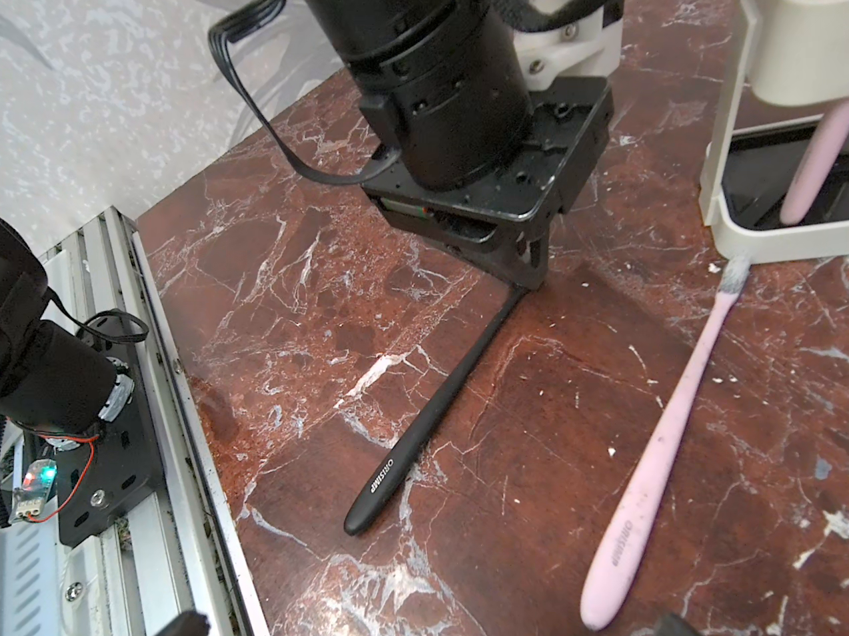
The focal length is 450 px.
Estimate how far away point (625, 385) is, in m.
0.225
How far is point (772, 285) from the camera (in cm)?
22.6
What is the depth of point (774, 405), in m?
0.198
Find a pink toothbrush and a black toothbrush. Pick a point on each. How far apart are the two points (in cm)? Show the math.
Pink toothbrush: pixel (623, 543), depth ≈ 18.2 cm
Black toothbrush: pixel (388, 476), depth ≈ 23.4 cm
Difference across the image ≈ 10.1 cm
Depth difference = 23.4 - 18.2 = 5.2 cm
Distance = √(difference across the image² + depth difference²) = √(10.1² + 5.2²) = 11.4 cm
